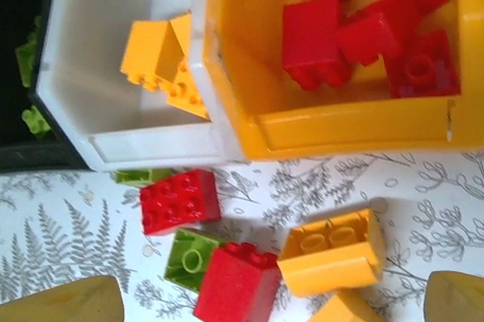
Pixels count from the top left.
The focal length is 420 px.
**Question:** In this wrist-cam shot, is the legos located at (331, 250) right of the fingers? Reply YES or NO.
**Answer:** YES

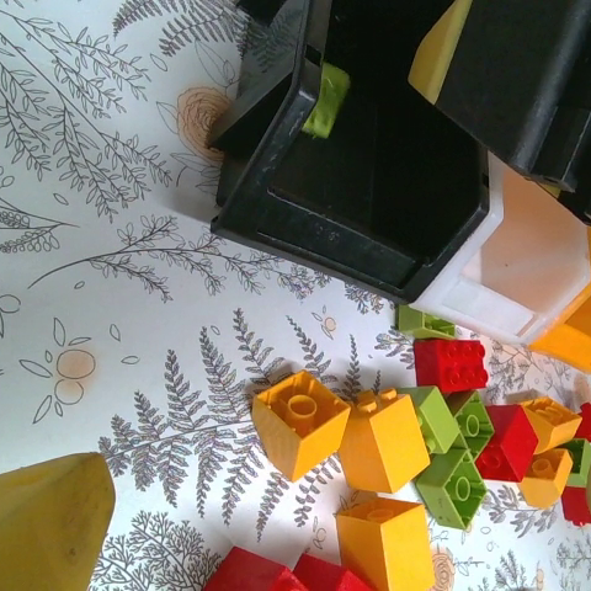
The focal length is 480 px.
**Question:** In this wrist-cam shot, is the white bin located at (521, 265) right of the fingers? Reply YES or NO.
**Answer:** YES

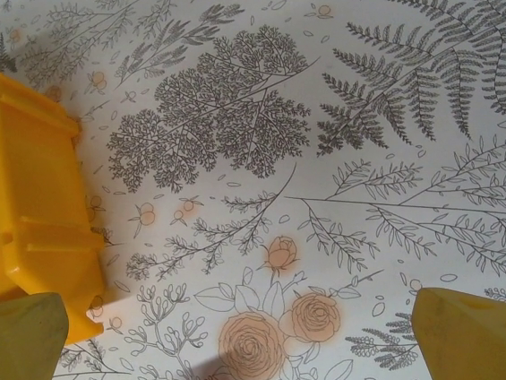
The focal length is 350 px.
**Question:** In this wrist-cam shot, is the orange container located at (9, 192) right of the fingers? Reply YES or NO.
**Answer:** NO

